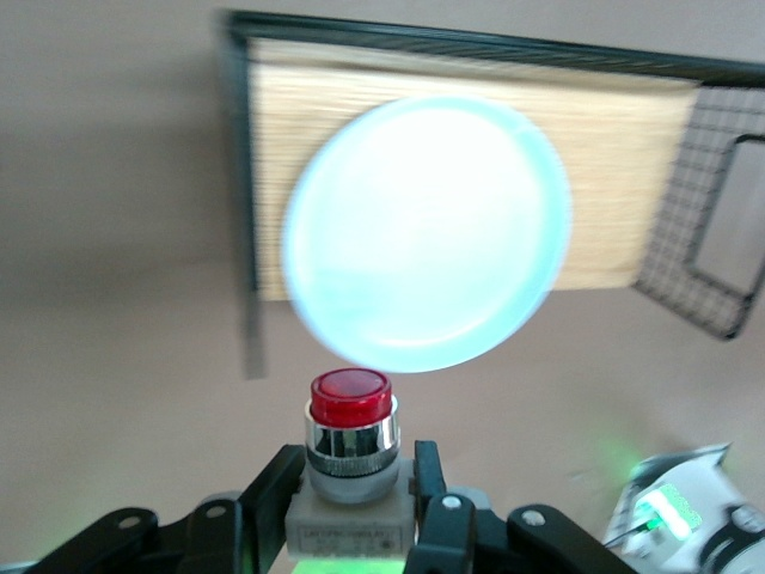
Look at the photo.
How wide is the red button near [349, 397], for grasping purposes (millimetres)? 22 millimetres or so.
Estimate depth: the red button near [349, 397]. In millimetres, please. Its depth is about 123 millimetres.
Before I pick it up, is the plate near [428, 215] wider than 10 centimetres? Yes.
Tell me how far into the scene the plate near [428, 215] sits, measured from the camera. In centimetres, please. 30.2 centimetres or so.
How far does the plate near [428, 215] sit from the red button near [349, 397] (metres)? They're about 0.198 metres apart.
